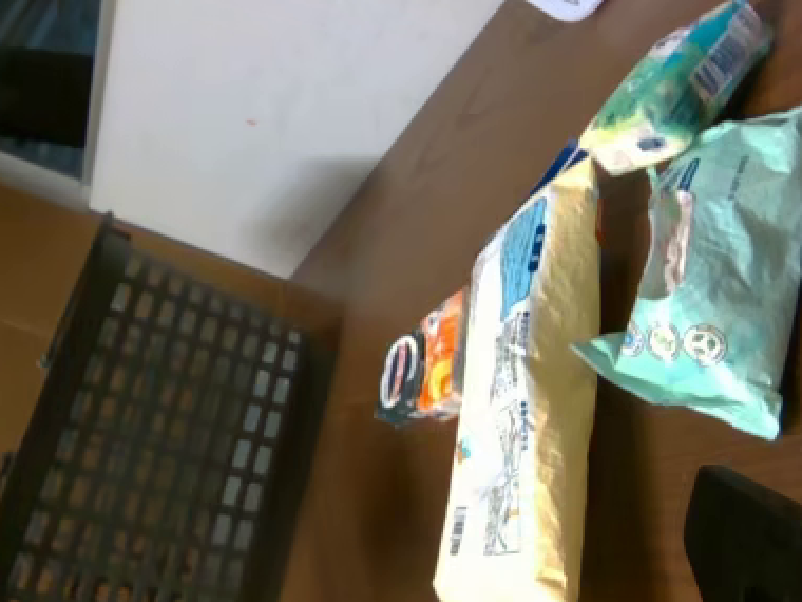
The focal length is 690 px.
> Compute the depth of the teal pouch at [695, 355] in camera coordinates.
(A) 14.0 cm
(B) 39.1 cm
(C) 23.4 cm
(C)
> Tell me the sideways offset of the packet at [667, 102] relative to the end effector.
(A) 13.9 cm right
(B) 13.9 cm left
(A)
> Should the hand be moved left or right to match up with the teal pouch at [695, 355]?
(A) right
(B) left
(A)
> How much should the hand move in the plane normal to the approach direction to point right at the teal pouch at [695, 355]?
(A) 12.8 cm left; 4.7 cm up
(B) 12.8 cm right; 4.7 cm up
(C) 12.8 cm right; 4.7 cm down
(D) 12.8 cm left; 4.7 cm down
(C)
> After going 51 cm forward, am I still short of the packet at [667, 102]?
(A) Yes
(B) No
(B)
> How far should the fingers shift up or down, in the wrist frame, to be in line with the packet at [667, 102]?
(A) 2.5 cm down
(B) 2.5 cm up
(B)
